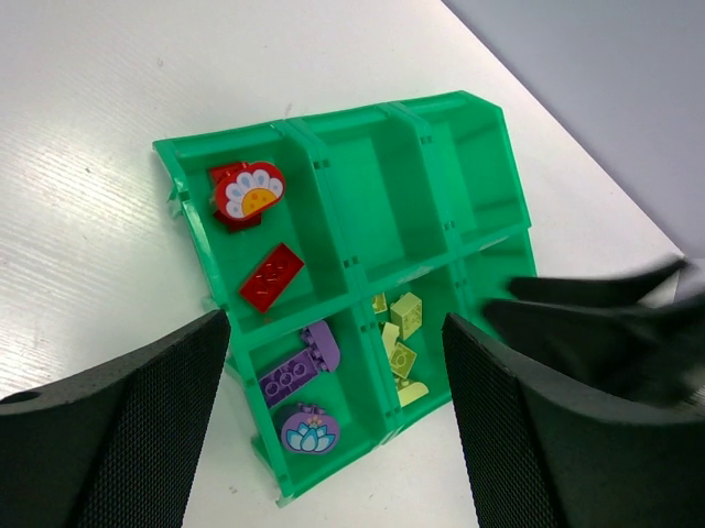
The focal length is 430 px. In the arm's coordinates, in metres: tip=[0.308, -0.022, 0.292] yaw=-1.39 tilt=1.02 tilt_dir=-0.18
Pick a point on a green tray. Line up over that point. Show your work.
Green tray: at (402, 202)
Spot straight below the gripper: (191, 296)
Gap right in the picture ≈ 0.213 m
Gap up in the picture ≈ 0.103 m
Picture right, in the arm's axes = (cos(yaw), sin(yaw)) = (cos(-1.39), sin(-1.39)) = (0.180, -0.984)
Picture up, in the arm's axes = (-sin(yaw), cos(yaw)) = (0.984, 0.180)
Move = gap right * picture right + gap up * picture up = 0.213 * (0.180, -0.984) + 0.103 * (0.984, 0.180) = (0.140, -0.191) m
New position = tip + move = (0.308, -0.022) + (0.140, -0.191) = (0.448, -0.213) m
Distance to move = sqrt(0.140^2 + (-0.191)^2) = 0.237 m
Lined up to begin with (within 0.02 m)? 0.237 >= 0.02, so no
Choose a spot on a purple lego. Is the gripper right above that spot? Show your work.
Purple lego: at (310, 431)
Spot straight below the gripper: (191, 296)
Gap right in the picture ≈ 0.108 m
Gap up in the picture ≈ -0.131 m
Picture right, in the arm's axes = (cos(yaw), sin(yaw)) = (cos(-1.39), sin(-1.39)) = (0.180, -0.984)
Picture up, in the arm's axes = (-sin(yaw), cos(yaw)) = (0.984, 0.180)
Move = gap right * picture right + gap up * picture up = 0.108 * (0.180, -0.984) + (-0.131) * (0.984, 0.180) = (-0.109, -0.130) m
New position = tip + move = (0.308, -0.022) + (-0.109, -0.130) = (0.199, -0.152) m
Distance to move = sqrt((-0.109)^2 + (-0.130)^2) = 0.170 m
Lined up (within 0.02 m)? 0.170 >= 0.02, so no
